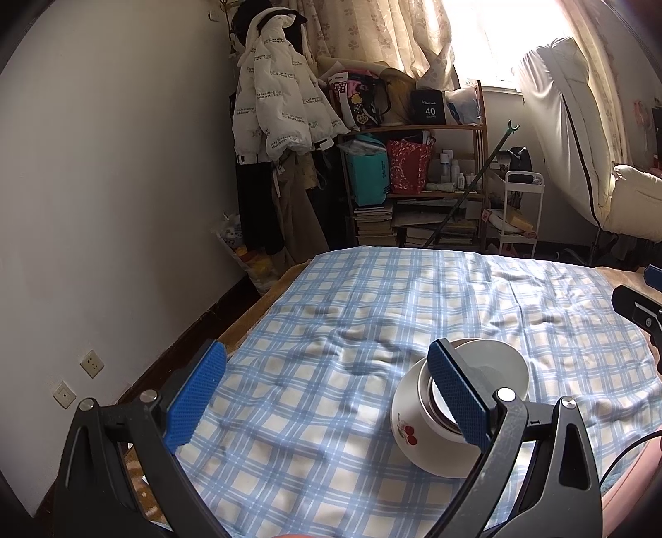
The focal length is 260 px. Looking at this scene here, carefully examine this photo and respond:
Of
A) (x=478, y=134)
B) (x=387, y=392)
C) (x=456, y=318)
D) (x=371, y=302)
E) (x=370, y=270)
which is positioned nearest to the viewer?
(x=387, y=392)

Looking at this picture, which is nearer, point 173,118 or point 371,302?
point 371,302

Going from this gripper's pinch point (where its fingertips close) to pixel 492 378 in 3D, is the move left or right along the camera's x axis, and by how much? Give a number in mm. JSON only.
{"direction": "right", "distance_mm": 191}

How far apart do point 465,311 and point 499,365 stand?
0.190 metres

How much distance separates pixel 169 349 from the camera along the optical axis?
97.7cm

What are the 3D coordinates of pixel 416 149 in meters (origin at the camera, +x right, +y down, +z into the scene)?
(0.398, -0.538, 1.005)

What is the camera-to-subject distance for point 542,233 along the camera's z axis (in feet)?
3.820

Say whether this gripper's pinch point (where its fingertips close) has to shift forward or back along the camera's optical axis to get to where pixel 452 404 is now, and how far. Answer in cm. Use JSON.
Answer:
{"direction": "back", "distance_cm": 5.2}

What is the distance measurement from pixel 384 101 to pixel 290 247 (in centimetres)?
85.5

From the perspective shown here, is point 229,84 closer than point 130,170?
No

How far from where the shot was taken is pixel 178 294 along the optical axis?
1042mm

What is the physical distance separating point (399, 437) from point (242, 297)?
1278 mm

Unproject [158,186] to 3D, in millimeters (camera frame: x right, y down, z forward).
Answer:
(-734, -360, 893)

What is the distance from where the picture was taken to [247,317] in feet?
2.131

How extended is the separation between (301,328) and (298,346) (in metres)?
0.052

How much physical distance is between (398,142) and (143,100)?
1.170m

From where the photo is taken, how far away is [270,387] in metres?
0.365

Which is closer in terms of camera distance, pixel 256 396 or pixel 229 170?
pixel 256 396

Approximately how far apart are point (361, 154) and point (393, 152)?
15.2cm

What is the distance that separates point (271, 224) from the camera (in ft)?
3.852

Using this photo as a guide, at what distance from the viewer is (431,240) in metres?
1.121

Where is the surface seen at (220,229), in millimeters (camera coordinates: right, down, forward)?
(-527, -197, 1171)

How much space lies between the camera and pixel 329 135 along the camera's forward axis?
98.3 cm

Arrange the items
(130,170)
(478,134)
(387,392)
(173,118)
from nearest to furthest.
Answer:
(387,392)
(130,170)
(173,118)
(478,134)

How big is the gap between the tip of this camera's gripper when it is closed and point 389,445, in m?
0.235

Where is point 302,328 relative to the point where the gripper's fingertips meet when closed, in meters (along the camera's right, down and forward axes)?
(-0.048, 0.079, 0.350)

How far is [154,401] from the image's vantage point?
6.1 centimetres
